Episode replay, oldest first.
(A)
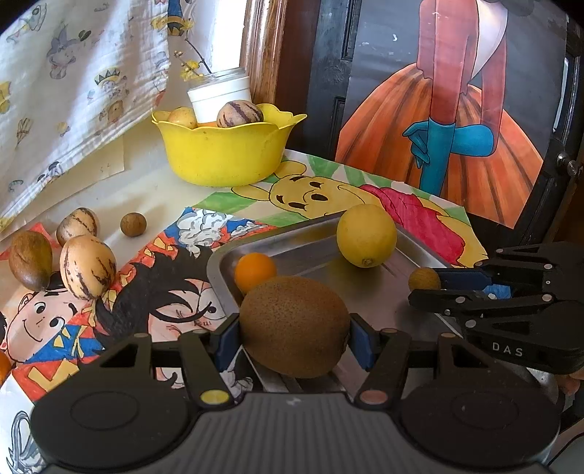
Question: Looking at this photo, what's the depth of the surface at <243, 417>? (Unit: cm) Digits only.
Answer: 5.0

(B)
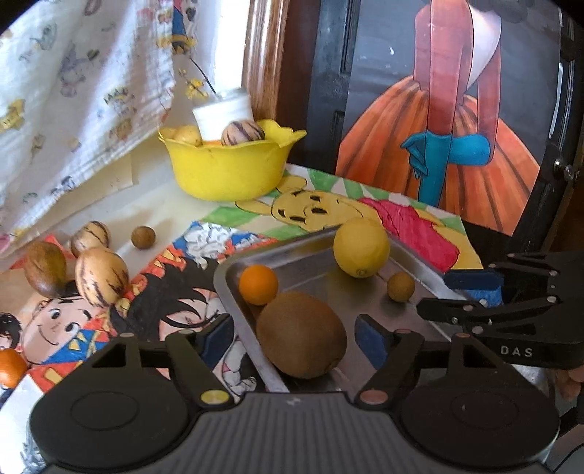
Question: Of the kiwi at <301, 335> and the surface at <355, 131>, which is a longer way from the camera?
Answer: surface at <355, 131>

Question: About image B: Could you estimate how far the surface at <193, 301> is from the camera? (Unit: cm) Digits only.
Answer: 22.5

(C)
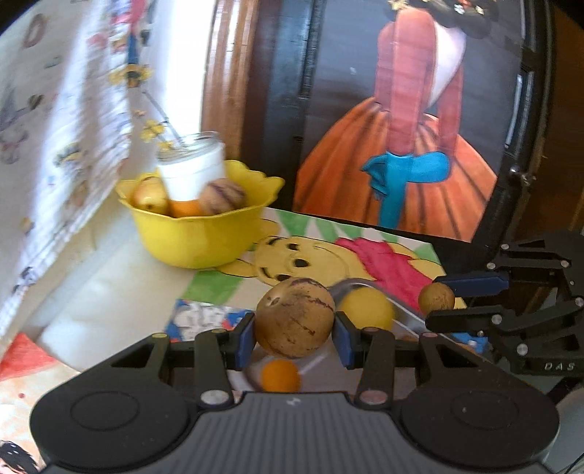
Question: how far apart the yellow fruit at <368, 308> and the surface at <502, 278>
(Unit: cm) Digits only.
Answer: 12.8

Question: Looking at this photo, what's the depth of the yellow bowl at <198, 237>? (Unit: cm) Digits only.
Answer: 28.3

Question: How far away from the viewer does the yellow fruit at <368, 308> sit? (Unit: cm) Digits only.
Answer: 24.5

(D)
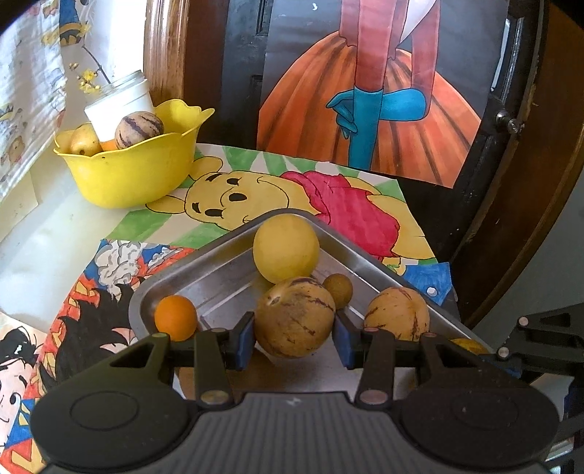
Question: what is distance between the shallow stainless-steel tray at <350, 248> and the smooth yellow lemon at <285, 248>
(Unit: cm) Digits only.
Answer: 7.8

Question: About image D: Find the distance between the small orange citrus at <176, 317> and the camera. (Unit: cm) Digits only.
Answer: 17.5

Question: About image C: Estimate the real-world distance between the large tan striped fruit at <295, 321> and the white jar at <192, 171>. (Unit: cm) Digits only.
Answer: 21.8

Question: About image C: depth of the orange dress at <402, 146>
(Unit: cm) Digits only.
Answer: 62.4

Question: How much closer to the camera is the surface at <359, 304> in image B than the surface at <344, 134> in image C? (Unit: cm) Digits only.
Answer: 38.2

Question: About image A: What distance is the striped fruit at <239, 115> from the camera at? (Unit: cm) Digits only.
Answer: 26.5

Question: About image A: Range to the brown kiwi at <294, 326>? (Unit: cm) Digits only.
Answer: 12.5

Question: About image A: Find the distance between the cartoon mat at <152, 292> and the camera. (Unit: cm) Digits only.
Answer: 20.0

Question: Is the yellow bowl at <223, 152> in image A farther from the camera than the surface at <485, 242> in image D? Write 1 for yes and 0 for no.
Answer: 0

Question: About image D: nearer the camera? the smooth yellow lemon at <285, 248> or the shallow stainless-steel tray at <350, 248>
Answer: smooth yellow lemon

